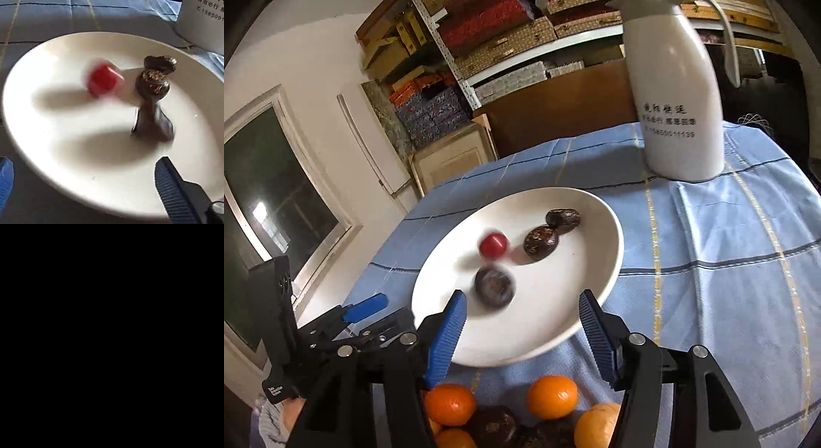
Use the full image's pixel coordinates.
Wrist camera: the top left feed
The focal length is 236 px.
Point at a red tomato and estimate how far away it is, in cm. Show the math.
Pixel: (105, 79)
Endpoints: (89, 93), (116, 67)
Span in pixels = √((116 - 89)² + (93 - 67)²) = 37 px
Real span ≈ 3.9 cm
Depth = focal length · real span / span in pixels = 236 · 3.9 / 37 = 24.9 cm
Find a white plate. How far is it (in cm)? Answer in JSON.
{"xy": [72, 175], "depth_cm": 17.6}
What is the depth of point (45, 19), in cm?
42.0
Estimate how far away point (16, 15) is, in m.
0.43
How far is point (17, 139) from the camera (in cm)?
16.8
